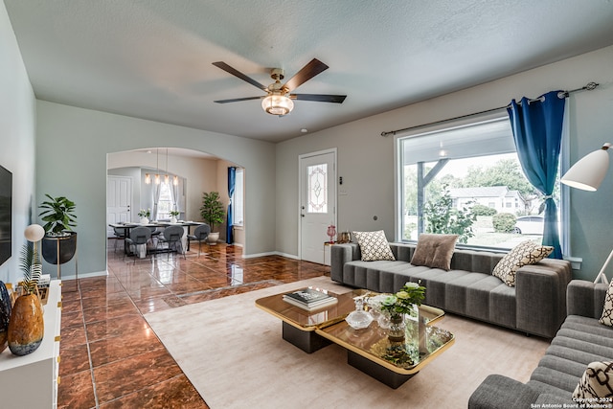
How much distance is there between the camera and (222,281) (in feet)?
15.2

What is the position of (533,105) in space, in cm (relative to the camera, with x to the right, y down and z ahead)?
(260, -113, 325)

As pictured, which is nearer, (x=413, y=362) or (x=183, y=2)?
(x=413, y=362)

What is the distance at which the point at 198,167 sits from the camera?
32.6 feet

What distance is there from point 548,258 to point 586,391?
285 centimetres

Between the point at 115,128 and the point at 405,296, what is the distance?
5.50 m

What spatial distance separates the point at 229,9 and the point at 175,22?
53 centimetres

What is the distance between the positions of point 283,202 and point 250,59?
14.1 ft

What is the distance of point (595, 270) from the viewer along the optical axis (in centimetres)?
290

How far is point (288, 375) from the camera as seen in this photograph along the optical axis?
80.8 inches

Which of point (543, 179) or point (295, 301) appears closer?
point (295, 301)

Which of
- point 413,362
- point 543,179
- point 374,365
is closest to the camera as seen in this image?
point 413,362

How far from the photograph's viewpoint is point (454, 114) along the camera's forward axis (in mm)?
3959

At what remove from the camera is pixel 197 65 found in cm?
319

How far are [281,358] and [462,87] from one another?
394cm

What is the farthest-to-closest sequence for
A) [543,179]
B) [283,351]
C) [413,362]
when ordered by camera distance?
1. [543,179]
2. [283,351]
3. [413,362]

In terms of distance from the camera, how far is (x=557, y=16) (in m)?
2.38

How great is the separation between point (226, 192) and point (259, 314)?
7.04 m

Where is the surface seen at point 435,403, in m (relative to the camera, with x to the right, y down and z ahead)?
(0.80, 1.24, 1.76)

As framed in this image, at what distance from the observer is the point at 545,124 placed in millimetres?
3152

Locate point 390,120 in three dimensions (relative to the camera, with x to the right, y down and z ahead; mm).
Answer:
(1403, -1411, 4746)

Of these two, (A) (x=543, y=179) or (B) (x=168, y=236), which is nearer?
(A) (x=543, y=179)

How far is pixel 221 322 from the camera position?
2990 millimetres
